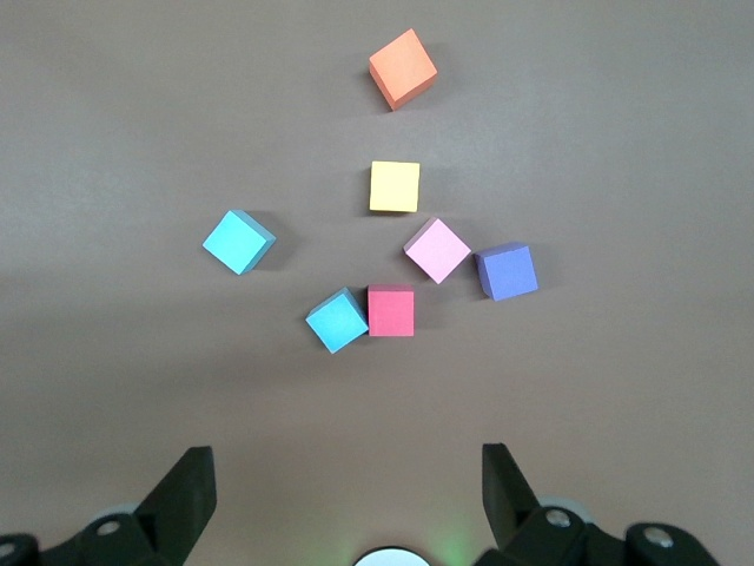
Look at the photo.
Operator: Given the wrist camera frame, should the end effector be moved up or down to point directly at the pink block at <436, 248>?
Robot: up
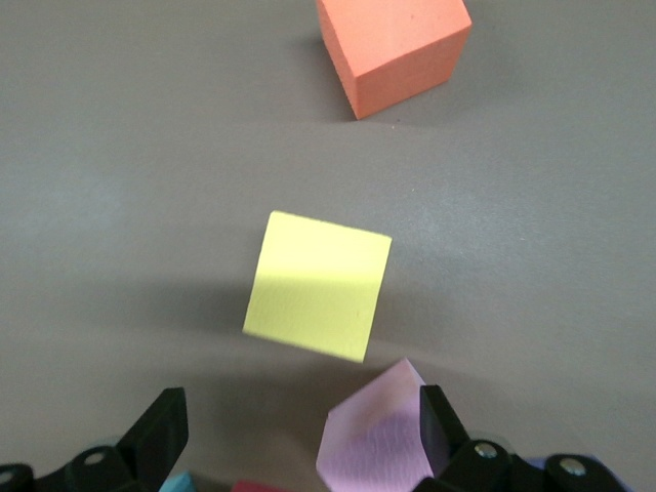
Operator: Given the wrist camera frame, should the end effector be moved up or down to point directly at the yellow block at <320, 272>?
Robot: up
